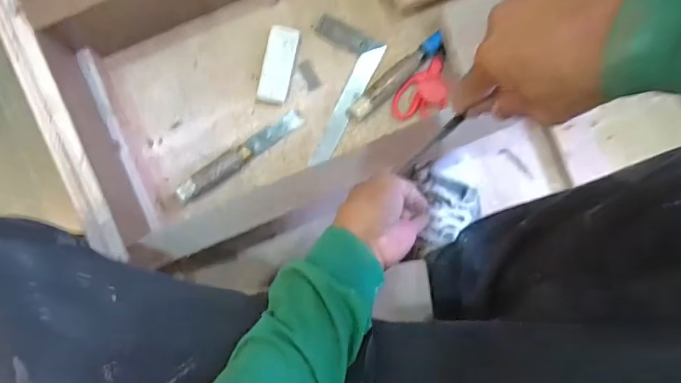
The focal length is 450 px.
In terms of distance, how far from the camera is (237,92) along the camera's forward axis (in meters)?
0.63

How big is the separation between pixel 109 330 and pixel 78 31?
39.9 centimetres

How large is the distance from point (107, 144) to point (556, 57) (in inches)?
19.60

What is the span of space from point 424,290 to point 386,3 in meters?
0.40

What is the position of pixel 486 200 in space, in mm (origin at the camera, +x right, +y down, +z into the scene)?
(209, 14, 680)

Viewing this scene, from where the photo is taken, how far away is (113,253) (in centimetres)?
48.2

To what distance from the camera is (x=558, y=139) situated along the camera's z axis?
650 mm

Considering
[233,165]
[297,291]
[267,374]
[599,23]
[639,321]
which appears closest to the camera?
[599,23]

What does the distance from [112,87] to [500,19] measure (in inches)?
20.46

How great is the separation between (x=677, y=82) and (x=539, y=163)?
0.45m

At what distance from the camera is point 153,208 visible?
0.58m

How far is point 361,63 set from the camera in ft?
2.12

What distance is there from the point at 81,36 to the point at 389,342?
52.4 centimetres

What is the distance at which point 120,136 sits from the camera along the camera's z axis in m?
0.58

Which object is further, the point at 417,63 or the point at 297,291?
the point at 417,63

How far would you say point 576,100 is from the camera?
0.29 meters

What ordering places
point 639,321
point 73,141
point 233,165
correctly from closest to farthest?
point 639,321 → point 73,141 → point 233,165

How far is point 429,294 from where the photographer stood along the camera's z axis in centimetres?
49.8

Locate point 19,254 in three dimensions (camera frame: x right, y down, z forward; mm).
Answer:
(-260, 51, 338)

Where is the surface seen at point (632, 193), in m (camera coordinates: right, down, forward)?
(0.217, 0.003, 0.361)

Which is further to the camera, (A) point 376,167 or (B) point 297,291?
(A) point 376,167

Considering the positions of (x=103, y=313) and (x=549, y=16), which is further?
(x=103, y=313)

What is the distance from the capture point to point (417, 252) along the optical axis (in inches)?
22.49
